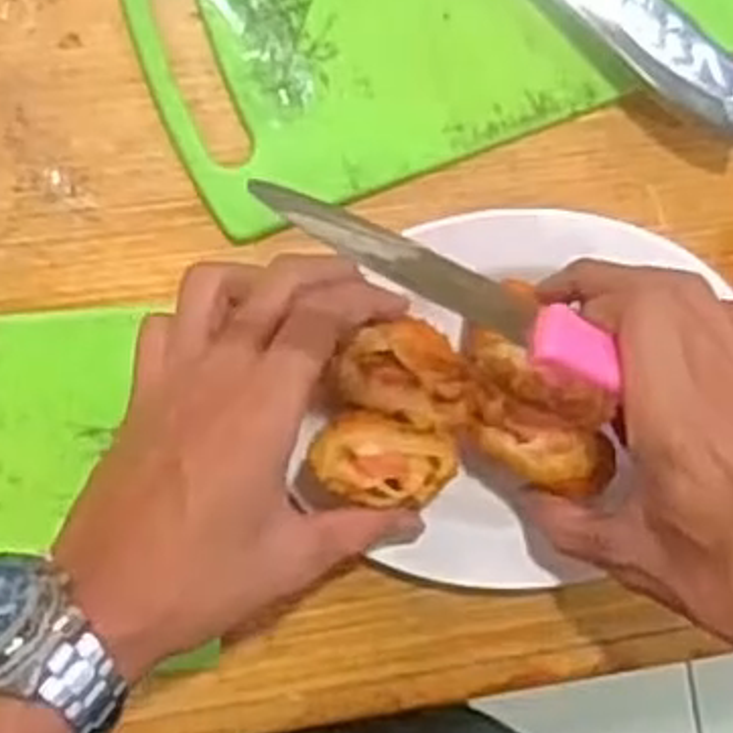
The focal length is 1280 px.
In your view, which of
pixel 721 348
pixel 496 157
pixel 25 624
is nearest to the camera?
pixel 25 624

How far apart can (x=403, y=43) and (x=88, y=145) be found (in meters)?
0.127

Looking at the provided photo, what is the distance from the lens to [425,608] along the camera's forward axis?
0.511 metres

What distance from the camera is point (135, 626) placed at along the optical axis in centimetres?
39.3

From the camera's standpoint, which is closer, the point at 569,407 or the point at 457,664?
the point at 569,407

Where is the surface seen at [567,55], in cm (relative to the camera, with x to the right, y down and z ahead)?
(7.9, -12.3, 49.7)

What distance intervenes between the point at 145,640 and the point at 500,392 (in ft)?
0.516

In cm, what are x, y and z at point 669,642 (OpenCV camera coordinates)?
(12.3, 11.1, 52.9)

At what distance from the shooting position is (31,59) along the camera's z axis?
0.484 metres

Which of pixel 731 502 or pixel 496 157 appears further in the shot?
pixel 496 157

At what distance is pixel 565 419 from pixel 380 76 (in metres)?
0.150

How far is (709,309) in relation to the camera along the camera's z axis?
424mm

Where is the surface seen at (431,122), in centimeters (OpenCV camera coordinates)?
(2.5, -9.5, 49.5)

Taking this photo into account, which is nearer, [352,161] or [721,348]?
[721,348]

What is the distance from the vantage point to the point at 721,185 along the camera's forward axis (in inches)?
20.30

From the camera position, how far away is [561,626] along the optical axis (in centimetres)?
51.7

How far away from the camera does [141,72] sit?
1.599ft

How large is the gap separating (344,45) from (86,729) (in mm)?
262

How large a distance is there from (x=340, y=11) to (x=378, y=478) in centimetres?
18.0

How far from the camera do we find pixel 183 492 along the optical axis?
404 millimetres

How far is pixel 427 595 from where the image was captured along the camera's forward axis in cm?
51.1

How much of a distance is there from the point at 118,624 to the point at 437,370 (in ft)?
0.454

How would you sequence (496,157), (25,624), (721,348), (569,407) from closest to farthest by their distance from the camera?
(25,624) → (721,348) → (569,407) → (496,157)
